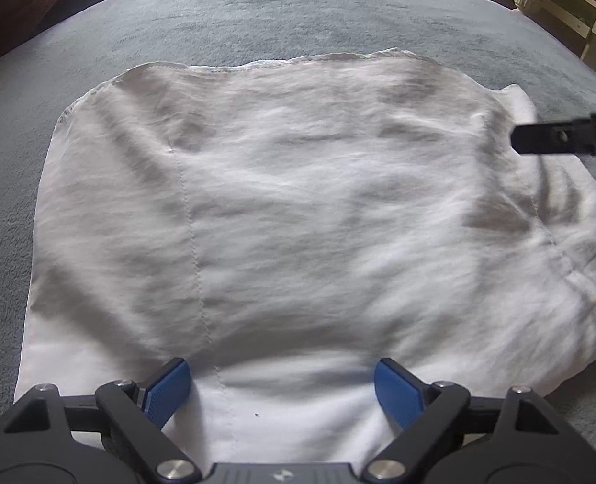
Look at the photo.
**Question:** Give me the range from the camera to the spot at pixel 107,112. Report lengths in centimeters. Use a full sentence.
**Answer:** As far as I can tell, the spot at pixel 107,112 is 21.4 centimetres from the camera.

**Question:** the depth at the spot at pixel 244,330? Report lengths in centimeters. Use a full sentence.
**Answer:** The spot at pixel 244,330 is at a depth of 14.9 centimetres.

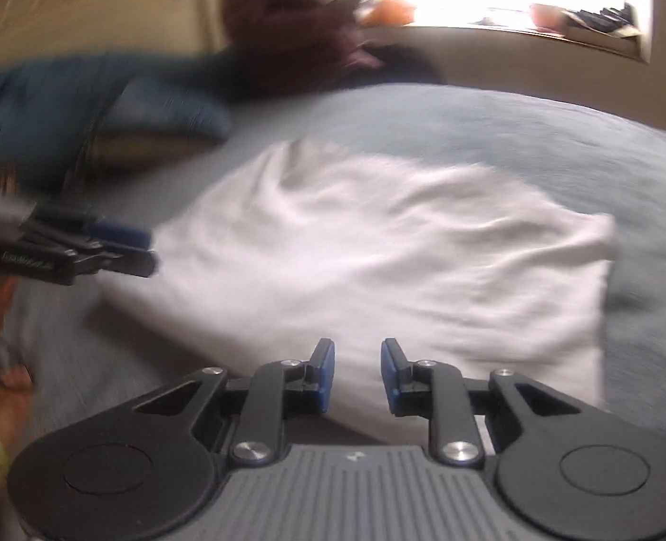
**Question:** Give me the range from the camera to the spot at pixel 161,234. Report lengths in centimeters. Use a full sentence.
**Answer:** As far as I can tell, the spot at pixel 161,234 is 33.7 centimetres from the camera.

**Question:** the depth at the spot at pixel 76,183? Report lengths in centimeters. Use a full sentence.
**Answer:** The spot at pixel 76,183 is at a depth of 59.8 centimetres.

